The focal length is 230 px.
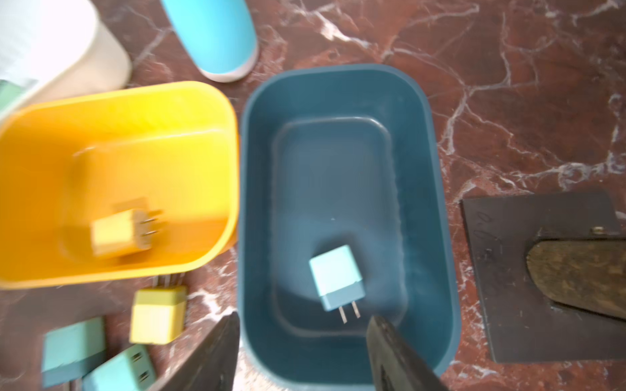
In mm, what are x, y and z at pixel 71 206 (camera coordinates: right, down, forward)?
(-286, 12, 252)

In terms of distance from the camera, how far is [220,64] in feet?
0.839

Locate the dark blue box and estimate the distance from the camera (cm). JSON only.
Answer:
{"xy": [437, 169], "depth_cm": 18.7}

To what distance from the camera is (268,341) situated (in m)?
0.189

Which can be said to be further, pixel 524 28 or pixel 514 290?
pixel 524 28

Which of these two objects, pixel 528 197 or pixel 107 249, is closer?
pixel 107 249

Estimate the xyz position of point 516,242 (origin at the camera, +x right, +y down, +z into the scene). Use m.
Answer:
(0.203, 0.044, 0.236)

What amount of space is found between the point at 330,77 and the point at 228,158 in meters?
0.138

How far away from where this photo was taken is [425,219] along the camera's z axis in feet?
0.654

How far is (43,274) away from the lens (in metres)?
0.200

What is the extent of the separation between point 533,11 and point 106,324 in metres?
0.602

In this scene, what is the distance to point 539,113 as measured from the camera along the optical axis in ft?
0.873

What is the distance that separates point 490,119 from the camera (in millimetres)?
266

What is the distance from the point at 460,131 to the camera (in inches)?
10.40

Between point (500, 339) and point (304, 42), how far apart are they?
1.214 ft

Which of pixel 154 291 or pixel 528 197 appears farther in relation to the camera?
pixel 528 197

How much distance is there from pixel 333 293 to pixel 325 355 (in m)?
0.048

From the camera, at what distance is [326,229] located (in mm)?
241
